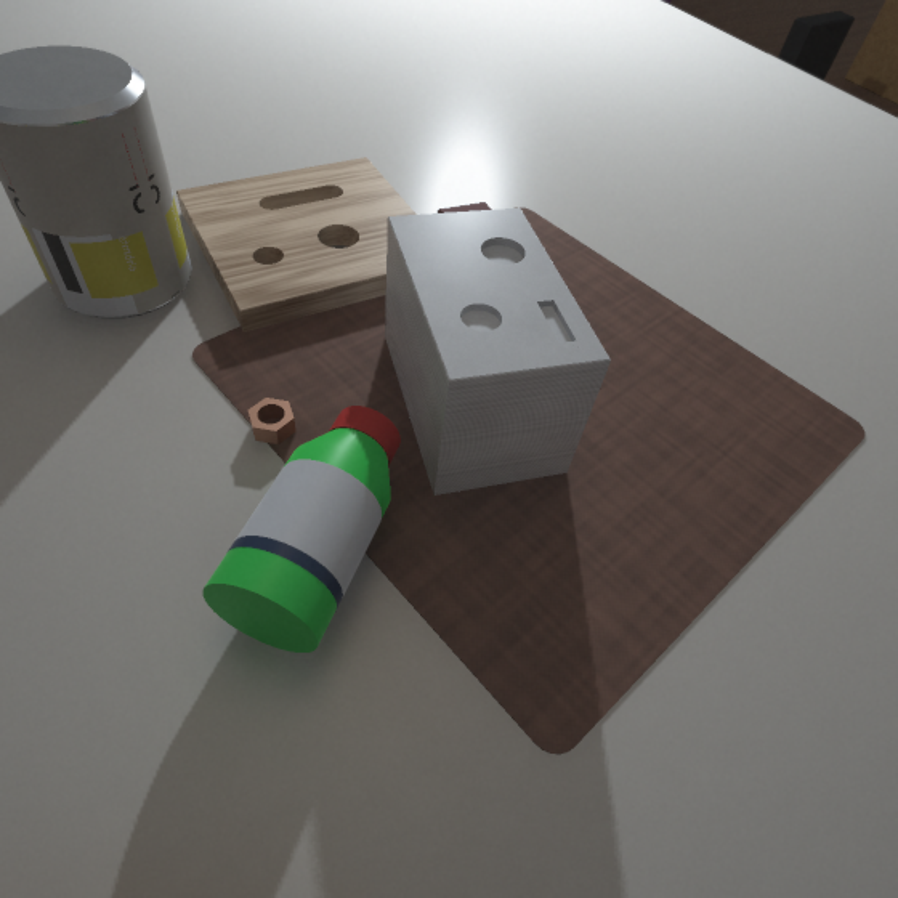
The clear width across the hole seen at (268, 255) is 1.7 centimeters.
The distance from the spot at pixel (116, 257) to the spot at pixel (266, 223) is 9.9 centimeters.
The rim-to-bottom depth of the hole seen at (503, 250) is 0.4 centimeters.
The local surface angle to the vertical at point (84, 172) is 0°.
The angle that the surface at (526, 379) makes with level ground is 89°.
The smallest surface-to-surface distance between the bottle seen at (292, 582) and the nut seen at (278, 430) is 2.6 centimeters.
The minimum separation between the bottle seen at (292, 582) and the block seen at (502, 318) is 1.3 centimeters.
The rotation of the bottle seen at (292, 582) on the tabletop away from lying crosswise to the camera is 71°.
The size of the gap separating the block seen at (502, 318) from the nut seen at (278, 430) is 5.6 centimeters.
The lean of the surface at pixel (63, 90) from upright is 90°.
